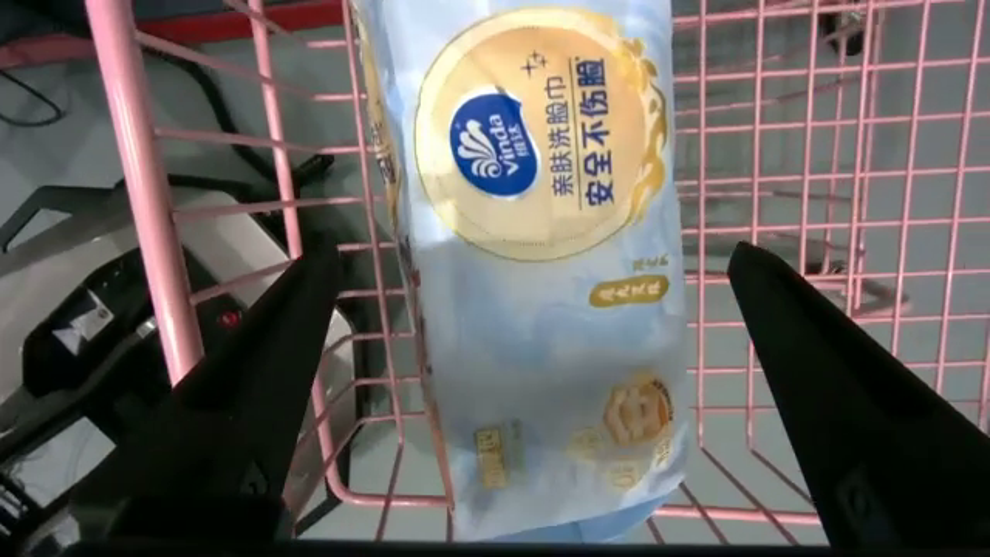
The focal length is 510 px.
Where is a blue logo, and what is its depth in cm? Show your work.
Pixel: (492, 147)
Opposite edges: (476, 96), (508, 195)
Span in pixels = √((508 - 476)² + (195 - 96)²) = 104 px
Actual span ≈ 2.5 cm
Depth = focal length · actual span / span in pixels = 510 · 2.5 / 104 = 12.3 cm
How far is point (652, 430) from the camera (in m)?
0.141
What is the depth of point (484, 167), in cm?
12.8
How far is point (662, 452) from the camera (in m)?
0.143
